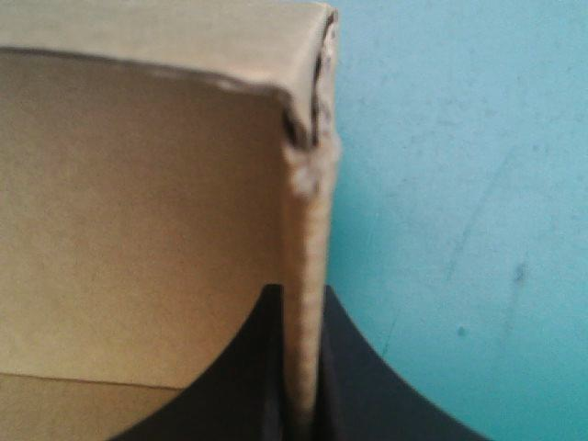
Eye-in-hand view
**Taking 5 inches as the threshold, is the spot at pixel <415, 367> beyond it from the camera? Reply YES or NO.**
YES.

**Looking at this photo, what's the depth of the spot at pixel <584, 135>, in inches? A rough figure will do.**
8

**The spot at pixel <462, 176> — depth, in inches? A rough figure will do.**
8

**What's the camera's distance to the spot at pixel <496, 85>, in inches? A rough figure will do.**
8

**Where along the depth axis is the spot at pixel <390, 134>, counting from the camera, in inches? A rough figure will do.**
8

**Distance, the spot at pixel <390, 134> to the spot at pixel <584, 135>, in inches? A rough figure will do.**
3

